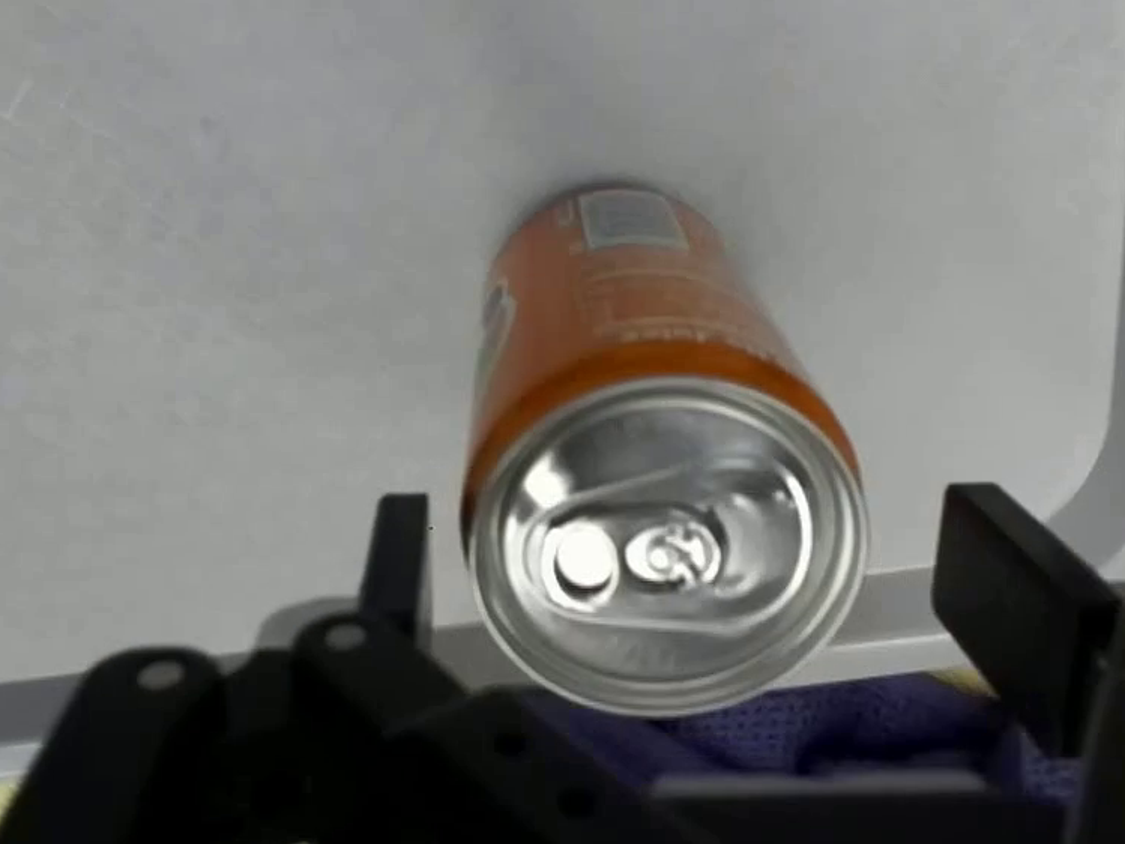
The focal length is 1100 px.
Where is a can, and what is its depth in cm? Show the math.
Pixel: (663, 502)
Opposite edges: (469, 451), (852, 451)
Size in the image = 852 - 469 = 383 px
Physical size ≈ 5.1 cm
Depth = focal length · physical size / size in the image = 1100 · 5.1 / 383 = 14.6 cm
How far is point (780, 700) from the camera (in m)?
0.28
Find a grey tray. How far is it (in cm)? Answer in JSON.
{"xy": [23, 182], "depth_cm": 23.4}
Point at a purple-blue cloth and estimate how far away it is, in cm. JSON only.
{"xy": [910, 723], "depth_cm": 28.4}
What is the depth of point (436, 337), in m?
0.25
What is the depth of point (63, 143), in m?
0.23
